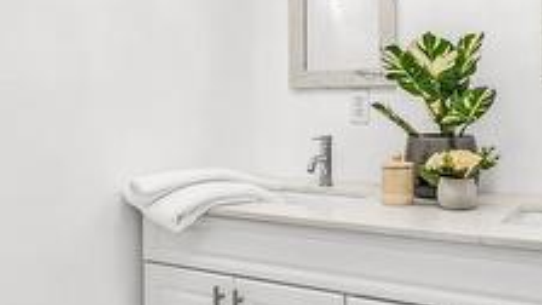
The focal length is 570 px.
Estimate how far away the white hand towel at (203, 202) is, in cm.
162.9
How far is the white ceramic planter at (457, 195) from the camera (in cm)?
163.9
